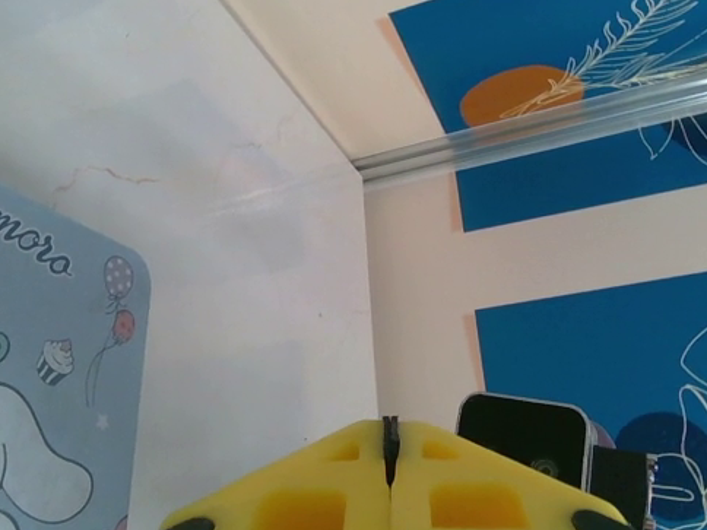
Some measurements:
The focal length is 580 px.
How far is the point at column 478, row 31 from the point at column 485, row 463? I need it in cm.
62.9
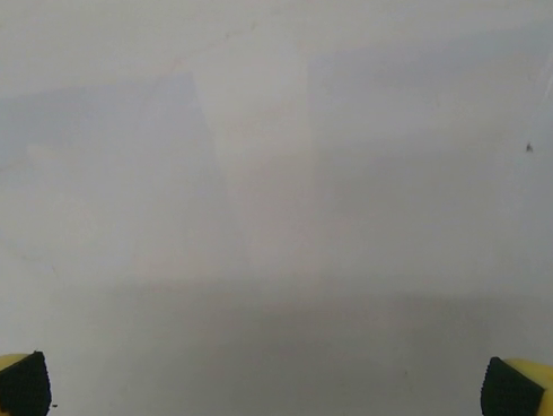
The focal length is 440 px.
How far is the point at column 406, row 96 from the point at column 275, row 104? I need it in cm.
6.8
